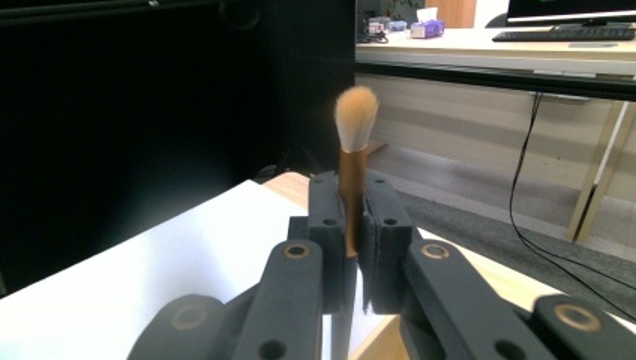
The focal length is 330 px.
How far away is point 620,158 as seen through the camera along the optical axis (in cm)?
108.9

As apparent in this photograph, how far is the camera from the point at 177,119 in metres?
1.15

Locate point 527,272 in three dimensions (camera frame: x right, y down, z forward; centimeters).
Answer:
(79.7, 35.4, 122.8)

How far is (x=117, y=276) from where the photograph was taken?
1.480ft

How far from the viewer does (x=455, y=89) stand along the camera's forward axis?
1.35m

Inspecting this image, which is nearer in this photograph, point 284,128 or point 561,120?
point 561,120

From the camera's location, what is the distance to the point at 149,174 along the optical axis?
3.647 ft

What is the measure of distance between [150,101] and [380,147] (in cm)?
148.2

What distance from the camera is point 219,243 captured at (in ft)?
1.61

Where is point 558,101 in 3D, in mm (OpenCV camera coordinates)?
(838, -270, 1122)

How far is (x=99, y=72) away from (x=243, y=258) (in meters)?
0.82

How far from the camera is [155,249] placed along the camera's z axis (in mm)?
494

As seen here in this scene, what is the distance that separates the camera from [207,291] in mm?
411

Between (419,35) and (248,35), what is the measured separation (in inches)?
32.20

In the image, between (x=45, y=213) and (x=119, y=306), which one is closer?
(x=119, y=306)

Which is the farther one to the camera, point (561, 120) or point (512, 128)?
point (512, 128)

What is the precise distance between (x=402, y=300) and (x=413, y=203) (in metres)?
1.68
